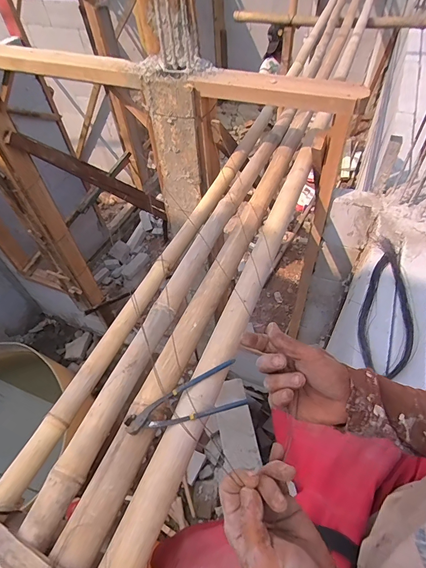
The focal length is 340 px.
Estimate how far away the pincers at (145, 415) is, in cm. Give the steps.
Edge pixels: (133, 434), (239, 400)
Physical span ≈ 20.3 cm
Span in the image = √((239 − 133)² + (434 − 400)²) = 111 px
Depth = focal length × physical span / span in the image = 340 × 20.3 / 111 = 62.2 cm
